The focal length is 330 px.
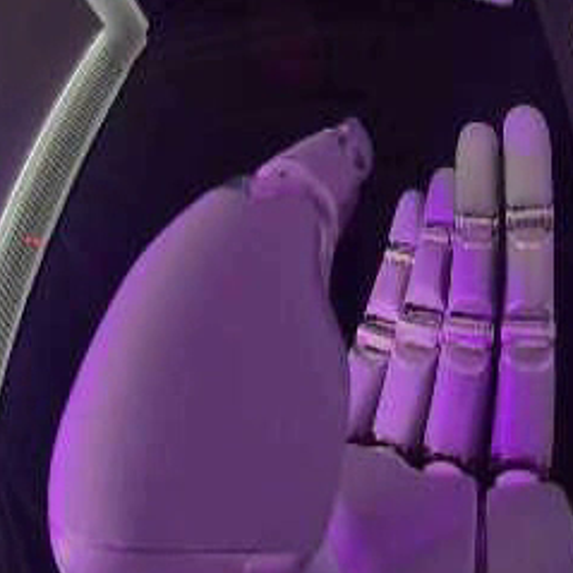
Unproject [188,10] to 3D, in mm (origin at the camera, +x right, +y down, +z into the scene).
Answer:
(-496, -1063, 1323)

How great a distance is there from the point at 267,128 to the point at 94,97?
87.0 cm

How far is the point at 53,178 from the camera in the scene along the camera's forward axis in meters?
1.026

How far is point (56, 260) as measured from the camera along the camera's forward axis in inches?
38.55

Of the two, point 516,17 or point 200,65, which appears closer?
point 516,17

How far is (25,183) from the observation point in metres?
0.936

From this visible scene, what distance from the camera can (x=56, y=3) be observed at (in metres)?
0.958

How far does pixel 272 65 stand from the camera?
94.5 centimetres

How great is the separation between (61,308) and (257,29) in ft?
3.361

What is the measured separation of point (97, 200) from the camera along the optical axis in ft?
3.318

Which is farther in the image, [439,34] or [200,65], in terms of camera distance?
[200,65]

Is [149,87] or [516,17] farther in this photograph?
[149,87]

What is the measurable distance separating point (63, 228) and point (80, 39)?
679mm

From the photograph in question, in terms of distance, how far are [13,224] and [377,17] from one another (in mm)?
1353

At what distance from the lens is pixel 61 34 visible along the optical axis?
100.3cm

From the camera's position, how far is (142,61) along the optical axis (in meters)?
1.285

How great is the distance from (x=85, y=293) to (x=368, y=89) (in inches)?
36.79

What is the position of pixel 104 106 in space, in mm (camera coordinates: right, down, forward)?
(-796, -602, 1198)

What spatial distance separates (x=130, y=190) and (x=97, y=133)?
1.480 feet

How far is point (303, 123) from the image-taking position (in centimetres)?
81.6

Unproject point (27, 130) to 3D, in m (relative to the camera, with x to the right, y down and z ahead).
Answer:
(-0.971, -0.437, 0.936)
